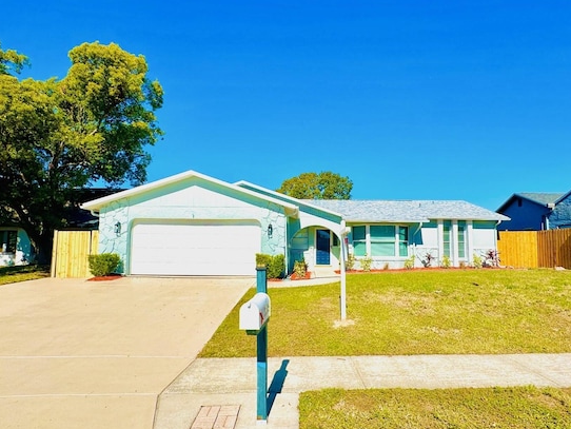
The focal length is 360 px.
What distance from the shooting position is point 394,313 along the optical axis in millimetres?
8426

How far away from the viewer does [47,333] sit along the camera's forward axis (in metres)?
7.59

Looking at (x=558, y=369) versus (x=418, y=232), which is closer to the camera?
(x=558, y=369)

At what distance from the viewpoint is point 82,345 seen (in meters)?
6.85

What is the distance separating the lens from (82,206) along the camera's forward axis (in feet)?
53.5

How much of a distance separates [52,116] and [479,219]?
22134 millimetres

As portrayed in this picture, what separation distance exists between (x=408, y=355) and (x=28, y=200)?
21.9m

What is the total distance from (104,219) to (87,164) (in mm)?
6514

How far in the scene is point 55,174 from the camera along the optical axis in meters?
20.1

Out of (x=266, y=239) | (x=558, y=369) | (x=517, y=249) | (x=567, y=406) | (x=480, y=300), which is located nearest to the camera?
(x=567, y=406)

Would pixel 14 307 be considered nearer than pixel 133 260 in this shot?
Yes

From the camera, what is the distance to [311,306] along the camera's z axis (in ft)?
30.7

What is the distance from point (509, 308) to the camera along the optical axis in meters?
8.72

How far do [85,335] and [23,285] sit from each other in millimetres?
8416

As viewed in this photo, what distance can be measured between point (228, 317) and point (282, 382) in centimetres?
406

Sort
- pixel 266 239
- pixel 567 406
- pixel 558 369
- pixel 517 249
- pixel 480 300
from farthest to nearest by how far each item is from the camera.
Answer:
1. pixel 517 249
2. pixel 266 239
3. pixel 480 300
4. pixel 558 369
5. pixel 567 406

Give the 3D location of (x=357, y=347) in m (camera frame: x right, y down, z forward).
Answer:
(1.28, 2.34, 6.20)

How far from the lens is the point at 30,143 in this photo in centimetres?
1769

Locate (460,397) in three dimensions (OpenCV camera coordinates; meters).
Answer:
(2.08, 2.17, 4.10)

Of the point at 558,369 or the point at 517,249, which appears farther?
the point at 517,249

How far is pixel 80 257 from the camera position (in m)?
16.0

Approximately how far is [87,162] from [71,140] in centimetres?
188

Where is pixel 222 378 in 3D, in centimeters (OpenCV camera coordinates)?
(-87, 230, 502)
